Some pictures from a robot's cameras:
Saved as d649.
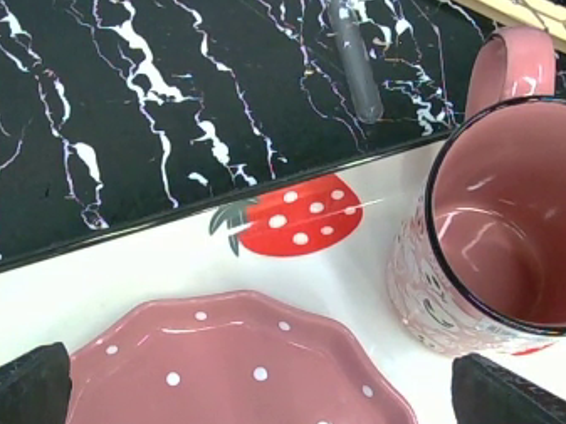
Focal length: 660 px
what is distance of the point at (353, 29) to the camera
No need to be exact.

~0.39 metres

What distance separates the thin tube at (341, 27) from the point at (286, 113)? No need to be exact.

~0.06 metres

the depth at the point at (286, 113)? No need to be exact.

~0.38 metres

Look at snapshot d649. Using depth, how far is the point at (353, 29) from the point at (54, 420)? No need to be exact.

~0.31 metres

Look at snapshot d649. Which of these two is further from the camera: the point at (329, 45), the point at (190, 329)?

The point at (329, 45)

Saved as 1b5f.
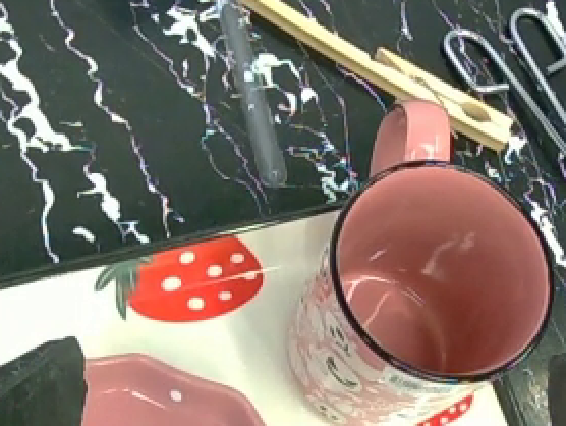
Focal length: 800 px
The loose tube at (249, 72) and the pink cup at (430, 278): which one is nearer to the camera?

The pink cup

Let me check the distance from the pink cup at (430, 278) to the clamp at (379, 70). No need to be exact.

~0.14 metres

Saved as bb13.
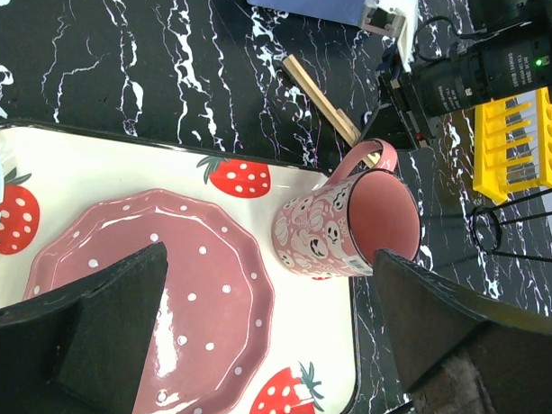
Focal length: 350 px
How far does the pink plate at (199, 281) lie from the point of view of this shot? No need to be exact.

~0.31 metres

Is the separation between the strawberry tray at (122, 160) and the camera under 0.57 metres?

Yes

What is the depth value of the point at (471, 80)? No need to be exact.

~0.32 metres

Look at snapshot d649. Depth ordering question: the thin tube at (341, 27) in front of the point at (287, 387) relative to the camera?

No

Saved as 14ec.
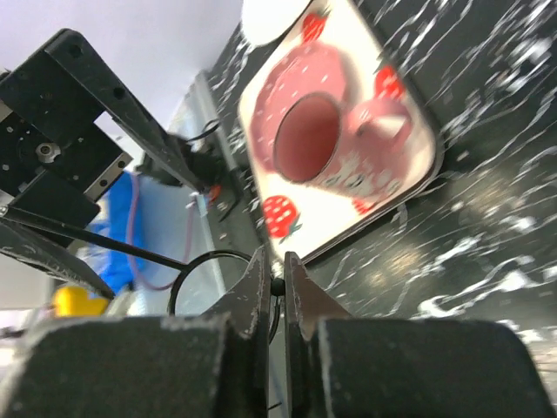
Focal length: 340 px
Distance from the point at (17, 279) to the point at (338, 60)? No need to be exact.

~2.36 metres

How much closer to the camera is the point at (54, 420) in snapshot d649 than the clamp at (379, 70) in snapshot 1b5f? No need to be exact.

0.32 metres

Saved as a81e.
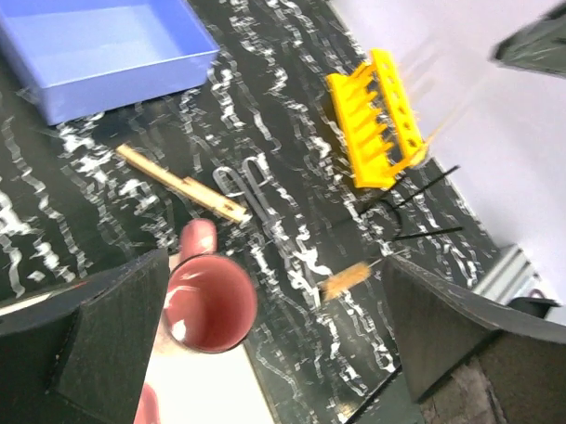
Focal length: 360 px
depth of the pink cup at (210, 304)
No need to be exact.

~0.41 metres

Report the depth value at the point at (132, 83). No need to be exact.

~0.45 metres

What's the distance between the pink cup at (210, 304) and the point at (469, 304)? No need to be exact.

~0.35 metres

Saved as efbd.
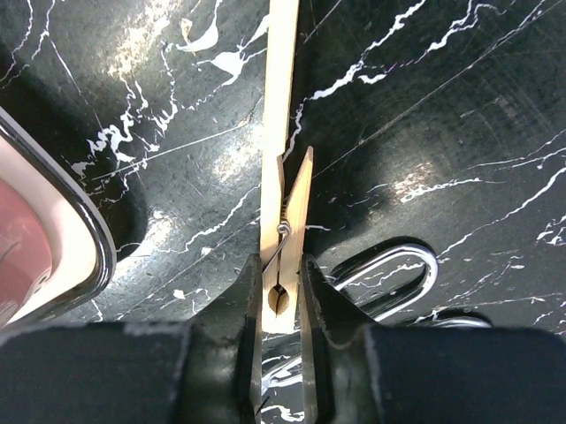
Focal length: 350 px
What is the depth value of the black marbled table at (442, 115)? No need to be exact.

~0.11 metres

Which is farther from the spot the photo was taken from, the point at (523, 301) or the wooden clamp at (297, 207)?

The point at (523, 301)

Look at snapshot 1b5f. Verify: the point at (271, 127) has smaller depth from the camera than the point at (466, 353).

No

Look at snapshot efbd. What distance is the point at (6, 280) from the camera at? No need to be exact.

~0.14 metres

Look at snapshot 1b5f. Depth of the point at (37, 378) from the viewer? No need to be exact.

~0.12 metres

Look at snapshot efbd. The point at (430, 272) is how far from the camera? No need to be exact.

~0.14 metres

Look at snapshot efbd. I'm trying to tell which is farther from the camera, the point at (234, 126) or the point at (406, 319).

The point at (406, 319)

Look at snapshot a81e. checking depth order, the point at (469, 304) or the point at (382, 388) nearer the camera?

The point at (469, 304)

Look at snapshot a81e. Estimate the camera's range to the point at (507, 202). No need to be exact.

~0.75 metres

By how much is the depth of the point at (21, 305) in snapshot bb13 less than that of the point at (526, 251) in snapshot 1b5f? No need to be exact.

0.22 metres

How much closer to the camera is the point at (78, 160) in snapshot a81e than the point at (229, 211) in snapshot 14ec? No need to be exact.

0.19 metres

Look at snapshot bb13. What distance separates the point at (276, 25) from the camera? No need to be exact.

~0.43 metres

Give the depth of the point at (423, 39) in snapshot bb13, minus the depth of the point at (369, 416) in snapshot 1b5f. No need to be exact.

0.25 metres

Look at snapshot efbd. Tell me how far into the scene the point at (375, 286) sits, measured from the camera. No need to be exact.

~0.15 metres

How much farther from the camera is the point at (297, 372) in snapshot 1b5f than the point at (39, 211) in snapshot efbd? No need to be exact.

0.21 metres

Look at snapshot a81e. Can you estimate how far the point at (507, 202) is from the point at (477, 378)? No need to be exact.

~0.79 metres

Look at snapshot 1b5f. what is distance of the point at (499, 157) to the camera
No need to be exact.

~0.46 metres

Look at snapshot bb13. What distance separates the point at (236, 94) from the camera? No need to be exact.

~0.38 metres

